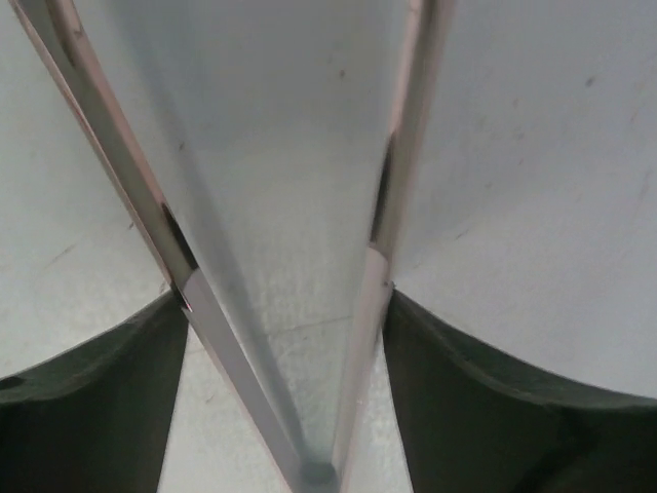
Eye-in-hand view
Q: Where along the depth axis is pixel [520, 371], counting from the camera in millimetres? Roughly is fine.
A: 85 mm
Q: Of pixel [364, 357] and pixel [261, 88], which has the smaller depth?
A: pixel [261, 88]
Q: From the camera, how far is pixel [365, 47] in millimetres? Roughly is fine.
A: 117 mm
